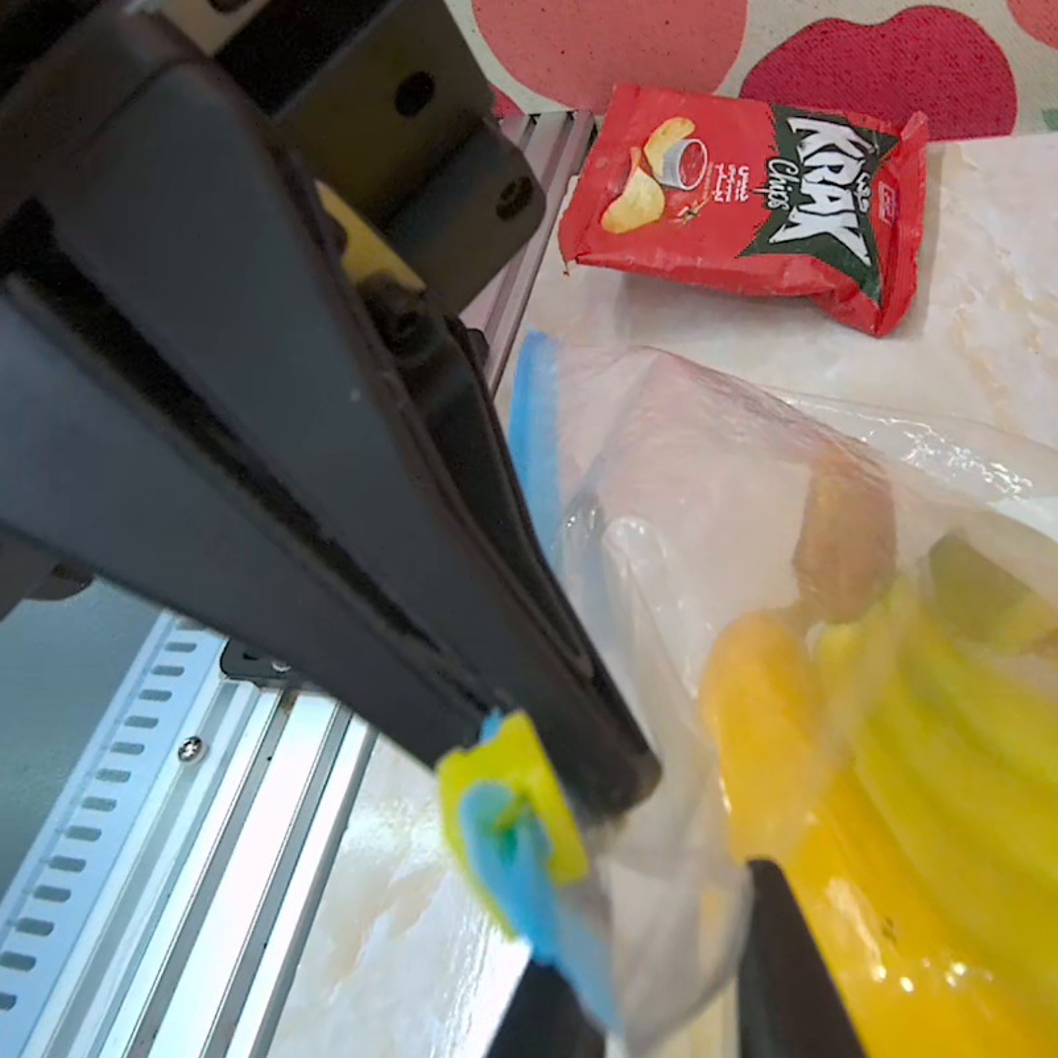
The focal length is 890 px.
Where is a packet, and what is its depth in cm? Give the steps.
Pixel: (730, 194)
Edge pixels: (593, 151), (922, 231)
Size in pixels = sqrt((922 - 593)^2 + (231 - 151)^2) = 339 px
Actual size ≈ 19.1 cm
Depth = focal length * actual size / size in pixels = 890 * 19.1 / 339 = 50.1 cm
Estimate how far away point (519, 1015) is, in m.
0.072
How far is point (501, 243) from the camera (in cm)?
13.6
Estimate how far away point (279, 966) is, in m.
0.315
